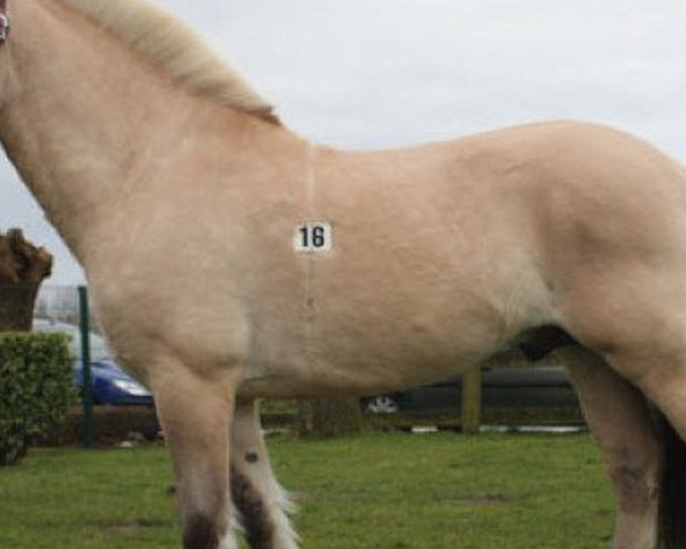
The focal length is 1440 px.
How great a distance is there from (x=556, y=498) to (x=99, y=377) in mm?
9707

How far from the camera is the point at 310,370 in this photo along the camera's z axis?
5.43m

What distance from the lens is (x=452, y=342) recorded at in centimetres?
545

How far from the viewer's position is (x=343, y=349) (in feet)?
17.8

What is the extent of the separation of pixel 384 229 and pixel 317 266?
294 mm

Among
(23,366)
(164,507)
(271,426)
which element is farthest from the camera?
(271,426)

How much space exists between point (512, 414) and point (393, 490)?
6.28 meters

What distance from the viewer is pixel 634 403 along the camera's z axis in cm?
590

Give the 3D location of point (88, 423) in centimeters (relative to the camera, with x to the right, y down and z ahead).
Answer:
(-319, 187, 1798)

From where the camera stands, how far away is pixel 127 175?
5.57 meters

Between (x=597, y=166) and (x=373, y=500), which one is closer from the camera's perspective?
(x=597, y=166)

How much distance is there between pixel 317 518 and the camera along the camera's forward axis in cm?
1022

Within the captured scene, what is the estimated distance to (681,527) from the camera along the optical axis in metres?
5.87

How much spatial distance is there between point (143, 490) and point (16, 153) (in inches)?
276

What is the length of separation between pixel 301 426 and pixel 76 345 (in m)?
3.48

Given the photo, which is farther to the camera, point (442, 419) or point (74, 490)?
point (442, 419)

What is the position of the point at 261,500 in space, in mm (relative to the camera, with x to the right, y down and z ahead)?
(-329, 909, 5755)

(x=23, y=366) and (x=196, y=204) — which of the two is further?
(x=23, y=366)

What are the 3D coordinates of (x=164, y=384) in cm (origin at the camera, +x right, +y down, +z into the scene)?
(-66, 40, 527)

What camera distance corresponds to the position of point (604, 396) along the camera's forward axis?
592 cm

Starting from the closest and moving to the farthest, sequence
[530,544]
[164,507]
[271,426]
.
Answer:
1. [530,544]
2. [164,507]
3. [271,426]

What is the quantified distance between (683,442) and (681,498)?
0.24 m

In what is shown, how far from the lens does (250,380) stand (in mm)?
5417
